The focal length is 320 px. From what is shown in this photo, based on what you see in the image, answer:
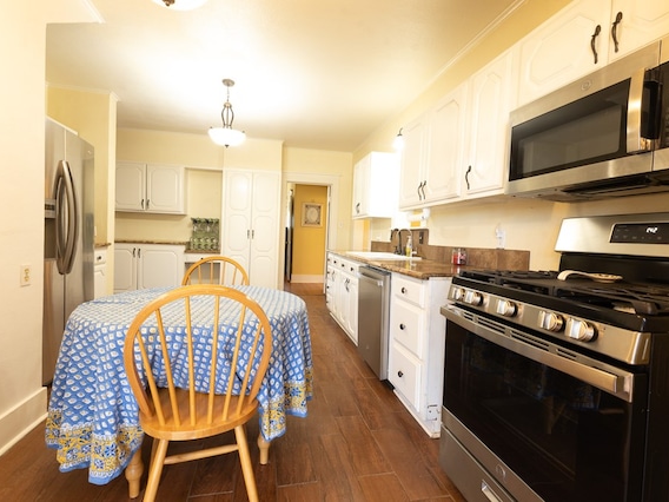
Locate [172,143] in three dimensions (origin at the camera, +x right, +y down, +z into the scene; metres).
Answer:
(-2.47, -1.64, 4.75)

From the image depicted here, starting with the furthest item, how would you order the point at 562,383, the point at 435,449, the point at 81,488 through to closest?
the point at 435,449 → the point at 81,488 → the point at 562,383

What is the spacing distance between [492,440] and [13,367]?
233 cm

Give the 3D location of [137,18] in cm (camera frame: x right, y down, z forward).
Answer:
(-141, -165, 221)

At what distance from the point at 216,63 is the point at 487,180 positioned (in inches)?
97.4

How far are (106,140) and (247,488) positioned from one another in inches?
145

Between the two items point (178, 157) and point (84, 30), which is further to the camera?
point (178, 157)

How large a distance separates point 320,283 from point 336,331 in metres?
3.55

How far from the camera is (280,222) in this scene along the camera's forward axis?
5.05 m

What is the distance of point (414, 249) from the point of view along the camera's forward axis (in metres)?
3.32

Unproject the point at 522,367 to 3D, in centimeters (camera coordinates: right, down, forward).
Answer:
(63, 39, 108)

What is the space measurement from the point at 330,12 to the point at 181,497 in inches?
111

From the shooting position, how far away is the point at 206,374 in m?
1.25

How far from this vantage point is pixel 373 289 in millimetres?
2515

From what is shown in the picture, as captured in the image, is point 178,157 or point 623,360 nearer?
point 623,360

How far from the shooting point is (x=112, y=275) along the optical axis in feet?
11.4

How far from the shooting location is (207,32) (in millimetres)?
2349

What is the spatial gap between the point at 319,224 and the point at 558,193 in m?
5.97

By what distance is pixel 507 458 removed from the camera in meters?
1.12

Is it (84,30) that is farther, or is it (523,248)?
(84,30)

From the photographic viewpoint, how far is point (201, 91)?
10.9 ft

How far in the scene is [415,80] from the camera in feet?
10.0

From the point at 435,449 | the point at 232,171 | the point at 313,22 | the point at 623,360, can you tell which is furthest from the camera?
the point at 232,171
